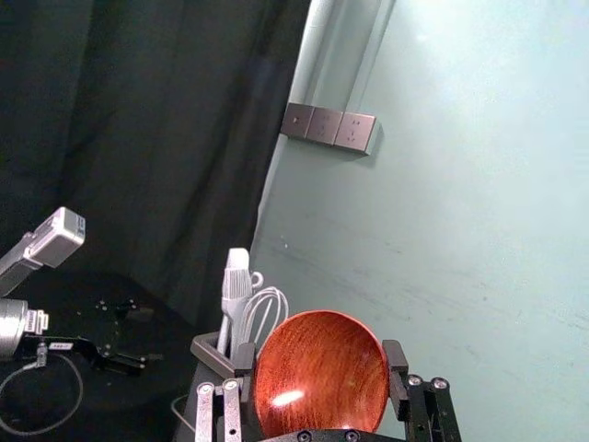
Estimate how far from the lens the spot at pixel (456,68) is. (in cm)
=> 78.7 cm
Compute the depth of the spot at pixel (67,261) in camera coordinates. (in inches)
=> 31.1 in
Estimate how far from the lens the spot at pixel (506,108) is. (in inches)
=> 28.7 in
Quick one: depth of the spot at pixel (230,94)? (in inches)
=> 35.4 in
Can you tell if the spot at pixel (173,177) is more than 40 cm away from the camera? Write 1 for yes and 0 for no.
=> 1
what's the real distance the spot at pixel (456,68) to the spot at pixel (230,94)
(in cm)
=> 52.7 cm
